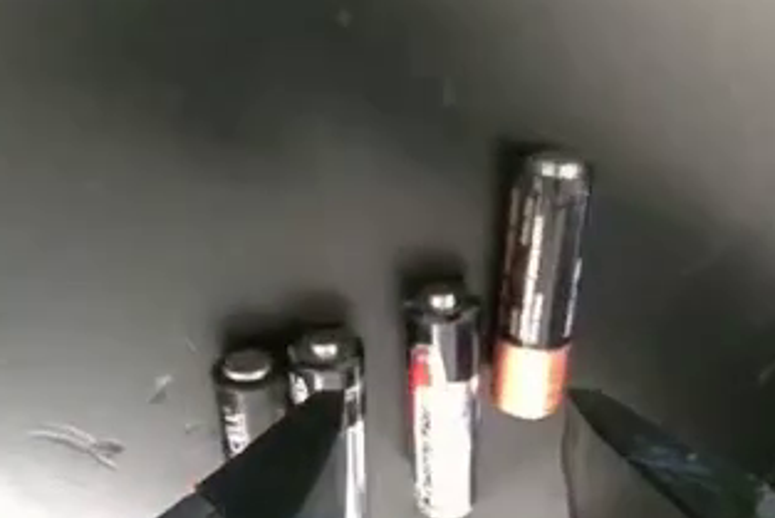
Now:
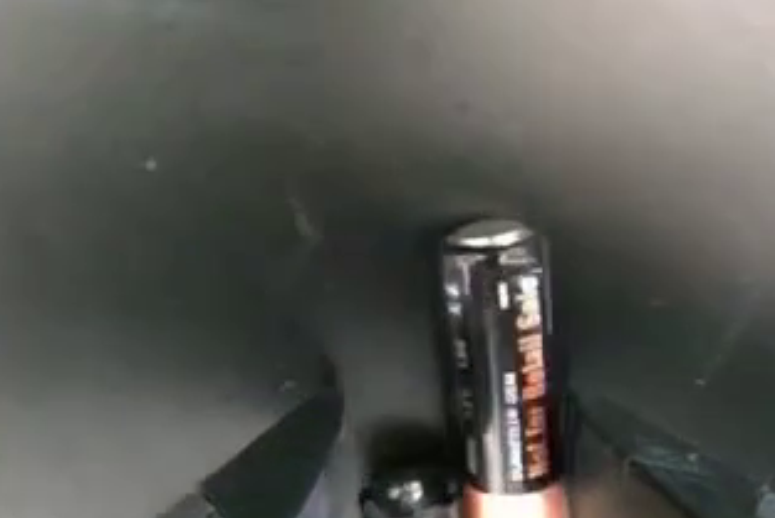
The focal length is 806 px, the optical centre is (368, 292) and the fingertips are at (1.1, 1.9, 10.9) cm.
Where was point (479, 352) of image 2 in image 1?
[531, 247]
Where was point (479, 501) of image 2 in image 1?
[506, 349]
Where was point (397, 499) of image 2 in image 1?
[436, 307]
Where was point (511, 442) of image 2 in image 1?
[541, 315]
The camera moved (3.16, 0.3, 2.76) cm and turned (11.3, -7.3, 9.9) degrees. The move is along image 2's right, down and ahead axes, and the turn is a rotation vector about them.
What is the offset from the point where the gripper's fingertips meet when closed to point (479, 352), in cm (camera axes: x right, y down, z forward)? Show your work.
Match in image 1: (531, 247)
Lens distortion: small
With the camera's turn undone = (531, 247) rotated by (-11.3, 7.3, -9.9) degrees = (646, 370)
Disparity in x = 646 − 479 = 167 px
Pixels from centre = 646 − 368 = 278 px
Depth = (focal length × move right − pixels from centre × move ahead) ÷ disparity = (806 × 3.16 − 278 × 2.76) ÷ 167 = (2546.96 − 767.28) ÷ 167 = 1779.68 ÷ 167 = 10.7 cm
Right of the camera = (x − centre x) × depth ÷ focal length = (479 − 368) × 10.7 ÷ 806 = 1.5 cm
Down from the camera = (y − centre y) × depth ÷ focal length = (352 − 292) × 10.7 ÷ 806 = 0.8 cm
From the fingertips = (right, down, depth) − fingertips = (1.5, 0.8, 10.7) − (1.1, 1.9, 10.9) = (0.4, -1.1, -0.2) cm
Is that point where the fingertips would close? maybe
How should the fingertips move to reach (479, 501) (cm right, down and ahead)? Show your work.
Match in image 1: (506, 349)
Lens distortion: small
With the camera's turn undone = (506, 349) rotated by (-11.3, 7.3, -9.9) degrees = (643, 481)
Disparity in x = 643 − 479 = 164 px
Pixels from centre = 643 − 368 = 275 px
Depth = (focal length × move right − pixels from centre × move ahead) ÷ disparity = (806 × 3.16 − 275 × 2.76) ÷ 164 = (2546.96 − 759) ÷ 164 = 1787.96 ÷ 164 = 10.9 cm
Right of the camera = (x − centre x) × depth ÷ focal length = (479 − 368) × 10.9 ÷ 806 = 1.5 cm
Down from the camera = (y − centre y) × depth ÷ focal length = (501 − 292) × 10.9 ÷ 806 = 2.8 cm
From the fingertips = (right, down, depth) − fingertips = (1.5, 2.8, 10.9) − (1.1, 1.9, 10.9) = (0.4, 0.9, 0.0) cm
Is that point where the fingertips would close? yes
